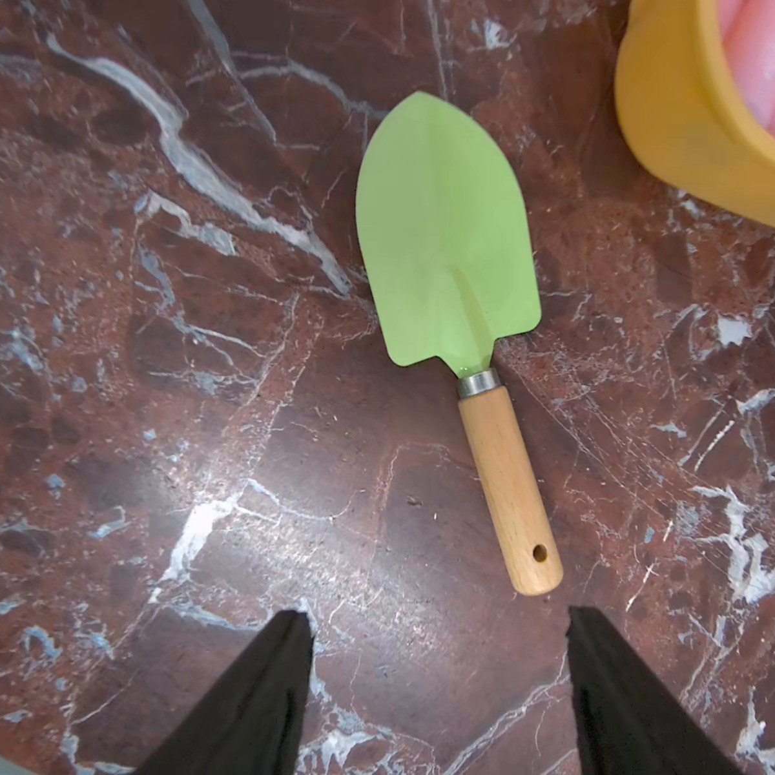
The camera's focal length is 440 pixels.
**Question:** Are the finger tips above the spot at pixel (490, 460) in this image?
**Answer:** Nope.

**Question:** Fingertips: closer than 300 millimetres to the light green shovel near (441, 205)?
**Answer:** Yep.

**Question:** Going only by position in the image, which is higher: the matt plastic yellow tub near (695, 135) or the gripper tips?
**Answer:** The matt plastic yellow tub near (695, 135).

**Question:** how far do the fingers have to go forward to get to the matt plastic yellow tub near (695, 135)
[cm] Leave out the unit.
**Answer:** 11

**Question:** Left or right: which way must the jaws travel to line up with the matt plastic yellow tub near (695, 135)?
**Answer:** right

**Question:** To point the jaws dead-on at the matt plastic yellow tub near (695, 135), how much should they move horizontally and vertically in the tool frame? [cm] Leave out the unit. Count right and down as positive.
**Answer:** 9, -9

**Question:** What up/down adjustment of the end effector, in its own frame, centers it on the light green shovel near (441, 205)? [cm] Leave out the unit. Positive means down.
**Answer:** -7

